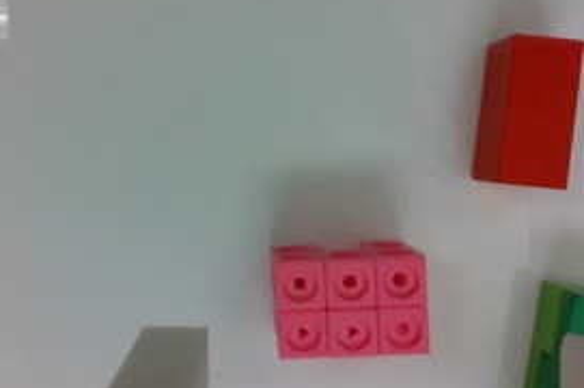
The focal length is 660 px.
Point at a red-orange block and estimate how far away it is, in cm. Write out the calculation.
Location: (524, 134)
Edge pixels: (519, 185), (536, 37)
Apparent span = √((536 - 519)² + (185 - 37)²) = 149 px
Physical span ≈ 5.8 cm
Depth = focal length · physical span / apparent span = 660 · 5.8 / 149 = 25.7 cm
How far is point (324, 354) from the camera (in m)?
0.259
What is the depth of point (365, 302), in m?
0.258
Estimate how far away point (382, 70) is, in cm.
29.0
